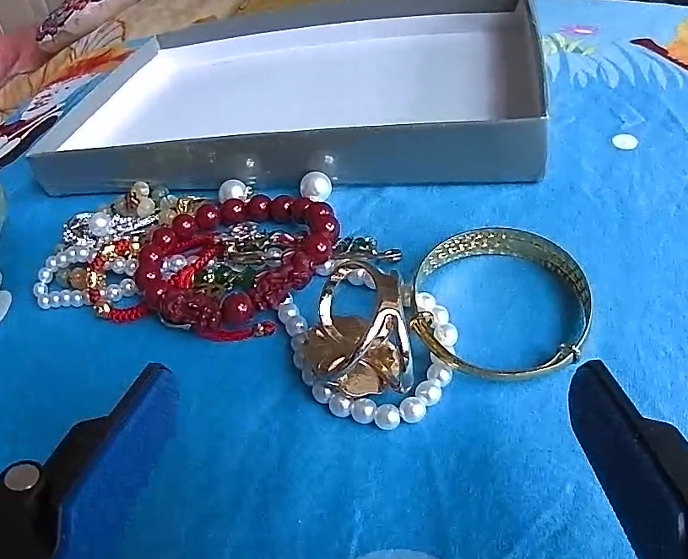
Do you think point x=333, y=441 or point x=646, y=51 is closer to the camera? Answer: point x=333, y=441
Camera-wise, point x=571, y=547 or point x=493, y=166, which is closer? Answer: point x=571, y=547
the depth at point x=105, y=153 in cm? Answer: approx. 25.0 centimeters
I'd like to know the distance between point x=646, y=51 and point x=571, y=547. Use cm. Answer: approx. 29.6 centimeters
